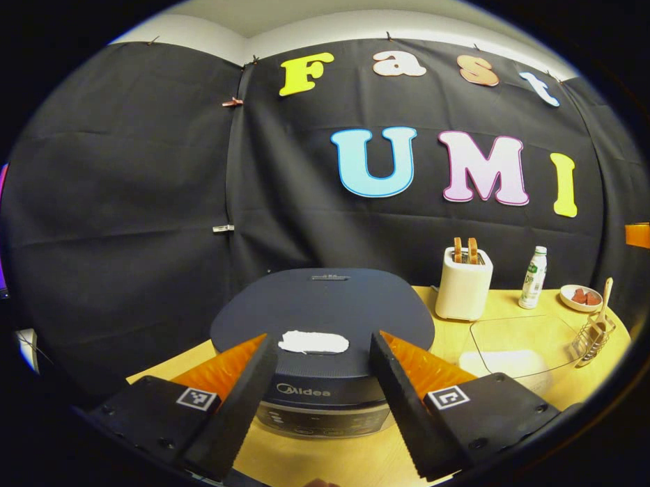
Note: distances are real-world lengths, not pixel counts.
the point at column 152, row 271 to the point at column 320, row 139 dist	86.8 centimeters.
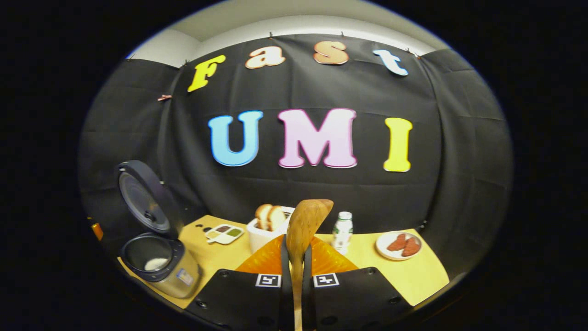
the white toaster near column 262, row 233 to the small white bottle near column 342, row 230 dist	26.6 centimeters.
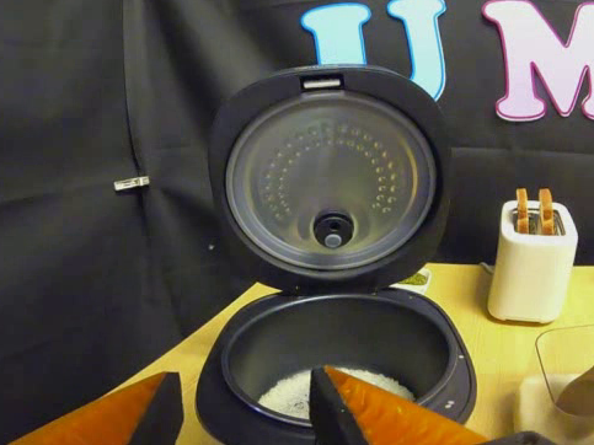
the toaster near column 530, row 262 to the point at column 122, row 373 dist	106.6 centimeters.
